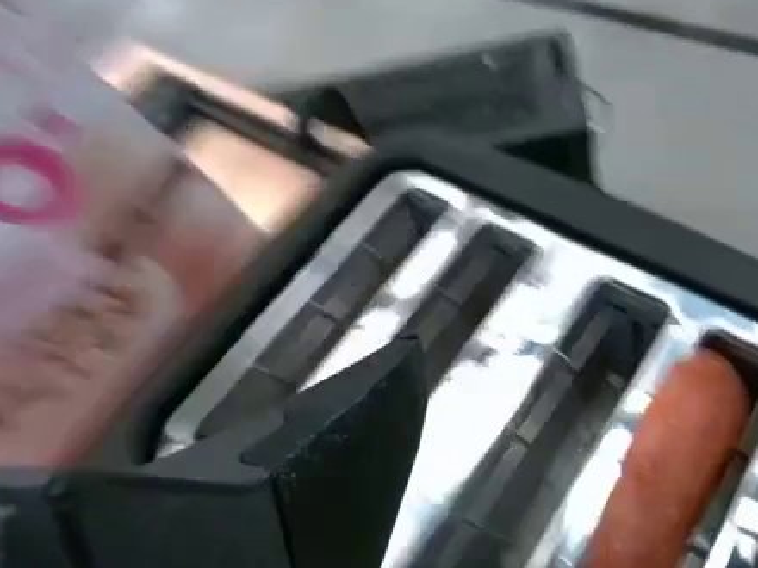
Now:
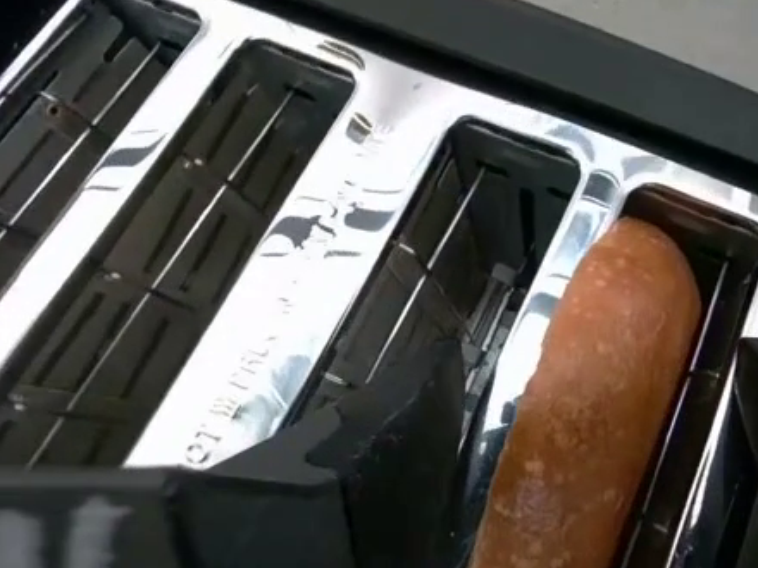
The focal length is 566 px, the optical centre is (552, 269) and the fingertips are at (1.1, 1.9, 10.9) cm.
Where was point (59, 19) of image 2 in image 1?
[386, 206]
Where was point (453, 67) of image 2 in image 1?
[597, 245]
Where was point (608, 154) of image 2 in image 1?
[690, 305]
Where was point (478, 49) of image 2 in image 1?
[613, 235]
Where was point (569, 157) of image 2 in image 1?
[665, 305]
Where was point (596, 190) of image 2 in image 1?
[681, 327]
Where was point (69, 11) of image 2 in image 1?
[392, 201]
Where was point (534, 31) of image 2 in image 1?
[648, 226]
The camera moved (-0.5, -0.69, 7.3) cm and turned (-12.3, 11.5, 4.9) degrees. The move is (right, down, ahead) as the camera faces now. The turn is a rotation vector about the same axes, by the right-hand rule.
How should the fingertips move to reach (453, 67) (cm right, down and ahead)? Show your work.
Same point in image 1: (597, 245)
Lens distortion: small
Corrected for the turn = (597, 245) rotated by (12.3, -11.5, -4.9) degrees = (475, 121)
Parallax in y = 121 - 67 = 54 px
Pixels from centre = 121 - 269 = -148 px
Depth = (focal length · move down - pixels from centre · move ahead) / parallax = (566 · (-0.69) - (-148) · 7.3) / 54 = (-390.54 - (-1080.4)) / 54 = 689.86 / 54 = 12.8 cm
Right of the camera = (x - centre x) · depth / focal length = (453 - 552) · 12.8 / 566 = -2.2 cm
Down from the camera = (y - centre y) · depth / focal length = (67 - 269) · 12.8 / 566 = -4.6 cm
From the fingertips = (right, down, depth) - fingertips = (-2.2, -4.6, 12.8) - (1.1, 1.9, 10.9) = (-3.3, -6.5, 1.9) cm
If I closed now, would that point be between the fingertips? no
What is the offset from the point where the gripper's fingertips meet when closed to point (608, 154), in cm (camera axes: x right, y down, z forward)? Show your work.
Same point in image 1: (690, 305)
Lens distortion: small
Corrected for the turn = (690, 305) rotated by (12.3, -11.5, -4.9) degrees = (572, 176)
Parallax in x = 572 - 608 = -36 px
Pixels from centre = 572 - 552 = 20 px
Depth = (focal length · move right - pixels from centre · move ahead) / parallax = (566 · (-0.5) - 20 · 7.3) / (-36) = (-283 - 146) / (-36) = -429 / (-36) = 11.9 cm
Right of the camera = (x - centre x) · depth / focal length = (608 - 552) · 11.9 / 566 = 1.2 cm
Down from the camera = (y - centre y) · depth / focal length = (154 - 269) · 11.9 / 566 = -2.4 cm
From the fingertips = (right, down, depth) - fingertips = (1.2, -2.4, 11.9) - (1.1, 1.9, 10.9) = (0.1, -4.3, 1.0) cm
If I closed now, would that point be between the fingertips? no
